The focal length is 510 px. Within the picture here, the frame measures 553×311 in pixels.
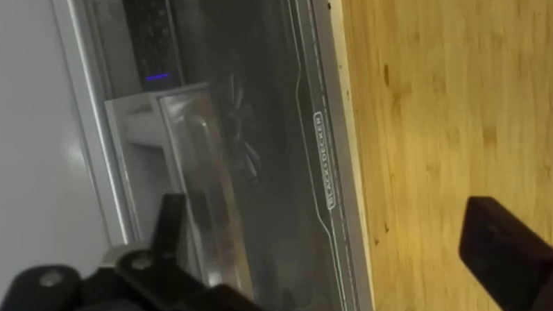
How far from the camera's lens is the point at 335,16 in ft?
1.117

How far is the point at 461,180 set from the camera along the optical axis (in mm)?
387

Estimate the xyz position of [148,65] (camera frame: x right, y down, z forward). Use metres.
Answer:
(-0.106, -0.075, 0.415)

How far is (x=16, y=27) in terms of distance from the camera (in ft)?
0.742

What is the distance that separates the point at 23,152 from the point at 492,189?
31.0 cm

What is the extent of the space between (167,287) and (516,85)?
319mm

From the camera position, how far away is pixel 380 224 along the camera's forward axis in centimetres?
42.6

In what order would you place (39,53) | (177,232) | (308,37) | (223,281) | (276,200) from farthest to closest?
(276,200), (308,37), (39,53), (223,281), (177,232)

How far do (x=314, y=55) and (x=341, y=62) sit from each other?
1.9 centimetres

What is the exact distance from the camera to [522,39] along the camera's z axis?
347 millimetres

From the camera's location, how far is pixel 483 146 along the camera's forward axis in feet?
1.227

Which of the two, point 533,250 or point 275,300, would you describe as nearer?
point 533,250

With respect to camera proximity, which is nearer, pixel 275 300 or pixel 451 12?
pixel 451 12

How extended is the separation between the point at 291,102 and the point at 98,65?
0.536 feet

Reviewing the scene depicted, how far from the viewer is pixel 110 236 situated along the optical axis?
23.3 centimetres

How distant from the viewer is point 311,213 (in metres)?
0.374

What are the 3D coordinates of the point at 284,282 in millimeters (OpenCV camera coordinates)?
(5, 102, 410)

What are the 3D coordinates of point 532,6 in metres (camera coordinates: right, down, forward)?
(0.162, -0.095, 0.340)

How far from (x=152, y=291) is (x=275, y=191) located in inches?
11.36

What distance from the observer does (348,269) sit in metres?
0.351

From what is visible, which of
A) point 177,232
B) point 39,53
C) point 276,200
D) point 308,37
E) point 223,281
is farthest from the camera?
point 276,200

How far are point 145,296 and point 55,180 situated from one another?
0.523 feet
